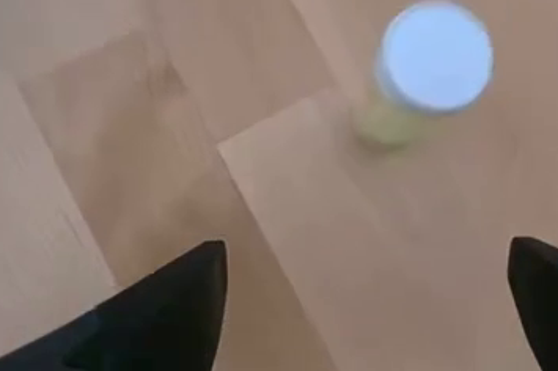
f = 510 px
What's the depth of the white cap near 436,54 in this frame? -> 12.2 centimetres
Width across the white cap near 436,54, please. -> 2.8 centimetres
